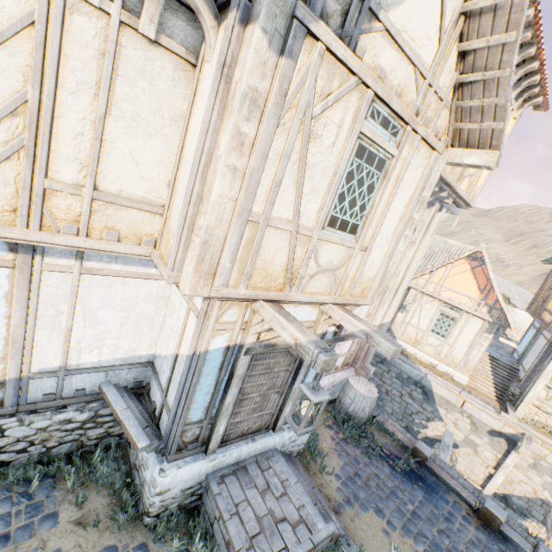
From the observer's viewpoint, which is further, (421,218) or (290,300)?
(421,218)

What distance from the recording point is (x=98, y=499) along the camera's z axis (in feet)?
14.5

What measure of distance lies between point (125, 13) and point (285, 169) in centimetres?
216

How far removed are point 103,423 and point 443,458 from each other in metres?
8.77

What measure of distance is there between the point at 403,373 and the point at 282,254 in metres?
12.5

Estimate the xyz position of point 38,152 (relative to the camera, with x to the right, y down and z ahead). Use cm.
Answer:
(-241, -126, 280)

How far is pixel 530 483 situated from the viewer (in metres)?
10.7

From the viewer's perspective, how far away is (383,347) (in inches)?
154

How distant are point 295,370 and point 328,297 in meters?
1.70

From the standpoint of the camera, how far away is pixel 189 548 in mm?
4176

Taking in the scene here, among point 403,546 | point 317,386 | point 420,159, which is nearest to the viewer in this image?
point 317,386

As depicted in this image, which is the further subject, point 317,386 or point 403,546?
point 403,546

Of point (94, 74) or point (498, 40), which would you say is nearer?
point (94, 74)

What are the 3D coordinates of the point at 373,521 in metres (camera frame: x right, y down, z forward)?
(1.96, 4.97, 5.59)

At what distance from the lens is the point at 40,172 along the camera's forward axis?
9.37ft

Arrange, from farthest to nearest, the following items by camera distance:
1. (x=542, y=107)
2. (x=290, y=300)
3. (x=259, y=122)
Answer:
(x=542, y=107) → (x=290, y=300) → (x=259, y=122)

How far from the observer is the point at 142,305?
4715 millimetres

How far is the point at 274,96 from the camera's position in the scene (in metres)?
2.71

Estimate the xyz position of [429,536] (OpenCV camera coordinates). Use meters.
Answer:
(3.18, 5.37, 5.70)

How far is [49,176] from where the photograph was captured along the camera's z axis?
2.94m

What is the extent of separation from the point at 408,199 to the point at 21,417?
7.10m

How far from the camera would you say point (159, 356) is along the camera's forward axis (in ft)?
16.5

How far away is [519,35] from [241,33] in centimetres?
383
